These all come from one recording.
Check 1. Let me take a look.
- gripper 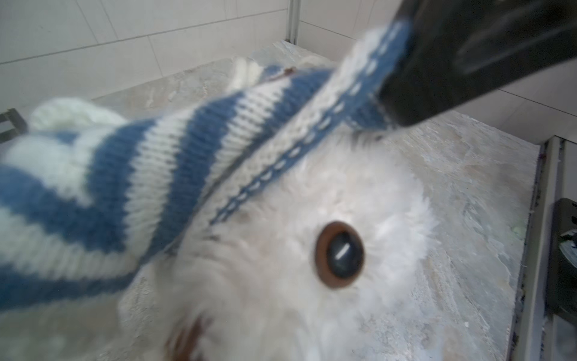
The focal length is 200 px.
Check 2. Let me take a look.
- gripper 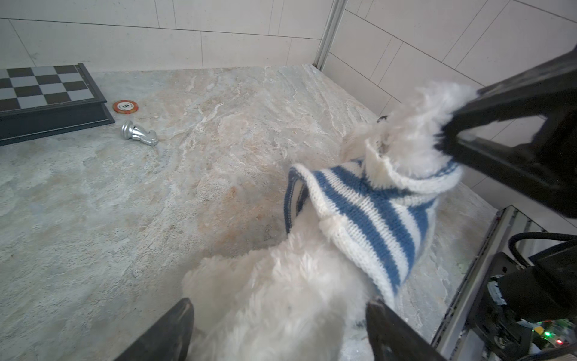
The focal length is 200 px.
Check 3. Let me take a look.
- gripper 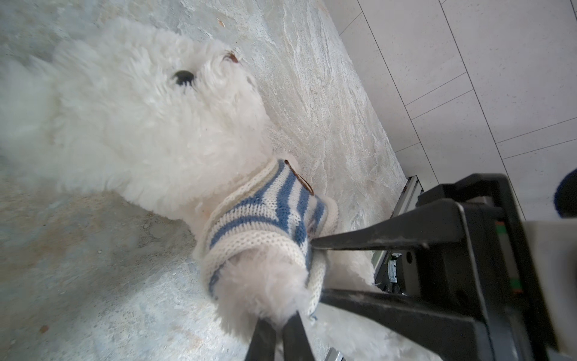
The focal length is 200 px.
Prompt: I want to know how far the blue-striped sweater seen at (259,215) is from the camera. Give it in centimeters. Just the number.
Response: 10.7

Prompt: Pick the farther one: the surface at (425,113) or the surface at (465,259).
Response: surface at (425,113)

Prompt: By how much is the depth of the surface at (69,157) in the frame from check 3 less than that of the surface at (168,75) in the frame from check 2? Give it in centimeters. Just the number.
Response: 38.9

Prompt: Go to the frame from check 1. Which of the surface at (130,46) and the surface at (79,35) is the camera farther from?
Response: surface at (130,46)

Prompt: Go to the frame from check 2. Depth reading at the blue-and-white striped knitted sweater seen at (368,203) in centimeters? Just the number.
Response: 10.8

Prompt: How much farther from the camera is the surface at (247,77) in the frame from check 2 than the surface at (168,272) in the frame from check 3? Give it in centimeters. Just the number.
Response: 41.3

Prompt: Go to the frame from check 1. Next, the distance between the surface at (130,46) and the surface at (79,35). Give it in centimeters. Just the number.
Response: 8.2

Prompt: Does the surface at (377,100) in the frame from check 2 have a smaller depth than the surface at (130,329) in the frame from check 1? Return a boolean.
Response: False

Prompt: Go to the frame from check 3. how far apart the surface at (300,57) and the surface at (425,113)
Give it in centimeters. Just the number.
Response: 36.1

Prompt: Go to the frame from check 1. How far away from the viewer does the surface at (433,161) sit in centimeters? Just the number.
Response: 35.7

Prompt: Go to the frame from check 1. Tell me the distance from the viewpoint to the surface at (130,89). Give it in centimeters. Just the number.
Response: 44.4

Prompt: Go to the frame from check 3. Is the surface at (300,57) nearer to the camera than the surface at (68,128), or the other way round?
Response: surface at (68,128)

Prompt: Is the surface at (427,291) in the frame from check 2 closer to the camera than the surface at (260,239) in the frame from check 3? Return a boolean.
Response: False

